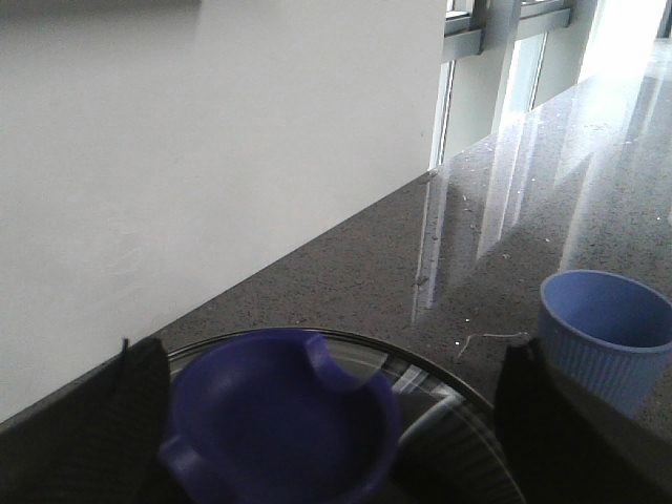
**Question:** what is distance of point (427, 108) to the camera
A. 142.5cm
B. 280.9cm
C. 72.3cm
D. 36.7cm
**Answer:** C.

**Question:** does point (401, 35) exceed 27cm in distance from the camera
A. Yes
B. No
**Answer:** A.

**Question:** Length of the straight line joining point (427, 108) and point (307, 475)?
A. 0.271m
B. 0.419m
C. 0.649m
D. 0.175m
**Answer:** C.

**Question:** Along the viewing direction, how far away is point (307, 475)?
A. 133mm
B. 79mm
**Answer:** A.

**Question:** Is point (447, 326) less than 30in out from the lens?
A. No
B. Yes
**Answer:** B.

